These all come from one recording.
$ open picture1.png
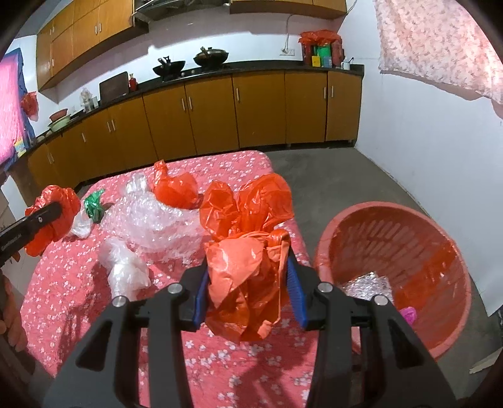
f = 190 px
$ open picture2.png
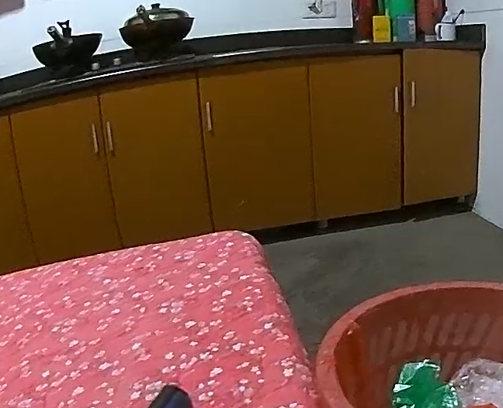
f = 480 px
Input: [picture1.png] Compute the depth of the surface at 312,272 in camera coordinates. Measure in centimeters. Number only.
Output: 8.9
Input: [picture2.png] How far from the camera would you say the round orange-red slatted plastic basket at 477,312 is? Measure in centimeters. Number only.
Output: 46.4
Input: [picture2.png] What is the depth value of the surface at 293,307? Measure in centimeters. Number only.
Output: 146.2
